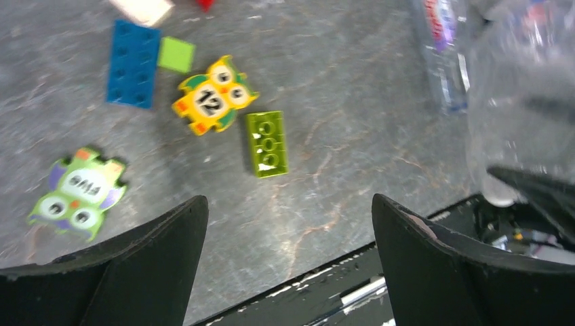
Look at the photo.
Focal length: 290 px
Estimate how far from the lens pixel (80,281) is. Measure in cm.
5.9

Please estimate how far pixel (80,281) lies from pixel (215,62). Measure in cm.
24.0

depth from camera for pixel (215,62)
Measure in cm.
26.7

